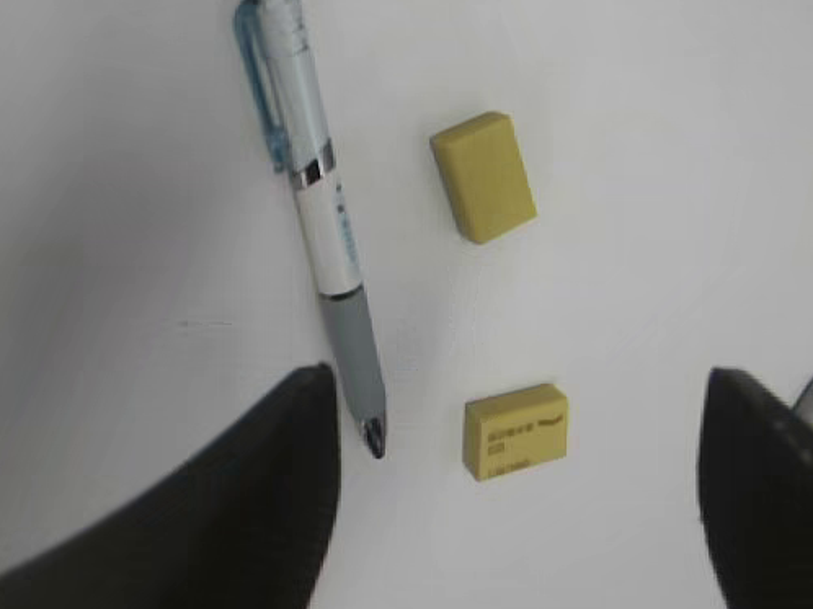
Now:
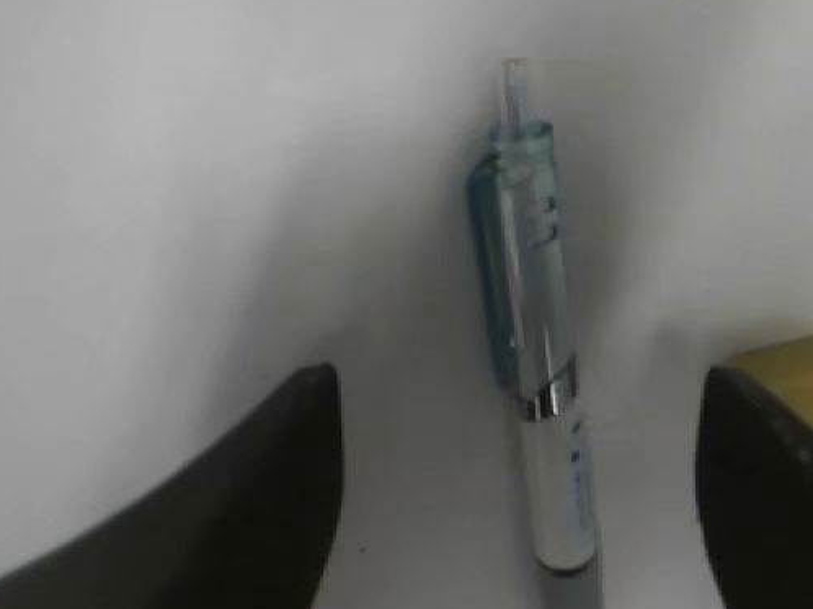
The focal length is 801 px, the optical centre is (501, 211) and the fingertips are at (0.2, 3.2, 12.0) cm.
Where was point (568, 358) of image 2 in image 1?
[326, 141]
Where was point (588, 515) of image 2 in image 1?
[354, 250]
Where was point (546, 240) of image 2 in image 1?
[298, 51]
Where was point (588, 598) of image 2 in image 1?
[359, 312]
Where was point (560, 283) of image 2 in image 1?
[314, 84]
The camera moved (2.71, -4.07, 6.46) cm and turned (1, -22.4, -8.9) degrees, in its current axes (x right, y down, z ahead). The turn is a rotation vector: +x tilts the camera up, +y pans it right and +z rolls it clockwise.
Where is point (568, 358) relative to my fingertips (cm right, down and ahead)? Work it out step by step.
Match in image 1: (326, 141)
Lens distortion: small
With the camera's turn undone = (326, 141) rotated by (-1, 22.4, 8.9) degrees = (654, 154)
Shift in y = 154 - 358 = -204 px
Pixels from centre = 154 - 211 = -57 px
Depth = (focal length * move down - pixels from centre * move ahead) / shift = (801 * (-4.07) - (-57) * 6.46) / (-204) = (-3260.07 - (-368.22)) / (-204) = -2891.85 / (-204) = 14.2 cm
Right of the camera = (x - centre x) * depth / focal length = (568 - 501) * 14.2 / 801 = 1.2 cm
Down from the camera = (y - centre y) * depth / focal length = (358 - 211) * 14.2 / 801 = 2.6 cm
Offset = (right, down, depth) - fingertips = (1.2, 2.6, 14.2) - (0.2, 3.2, 12.0) = (1.0, -0.6, 2.2) cm
Between the fingers? no
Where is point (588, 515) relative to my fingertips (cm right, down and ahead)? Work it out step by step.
Match in image 1: (354, 250)
Lens distortion: small
With the camera's turn undone = (354, 250) rotated by (-1, 22.4, 8.9) degrees = (665, 266)
Shift in y = 266 - 515 = -249 px
Pixels from centre = 266 - 211 = 55 px
Depth = (focal length * move down - pixels from centre * move ahead) / shift = (801 * (-4.07) - 55 * 6.46) / (-249) = (-3260.07 - 355.3) / (-249) = -3615.37 / (-249) = 14.5 cm
Right of the camera = (x - centre x) * depth / focal length = (588 - 501) * 14.5 / 801 = 1.6 cm
Down from the camera = (y - centre y) * depth / focal length = (515 - 211) * 14.5 / 801 = 5.5 cm
Offset = (right, down, depth) - fingertips = (1.6, 5.5, 14.5) - (0.2, 3.2, 12.0) = (1.4, 2.3, 2.5) cm
Between the fingers? no
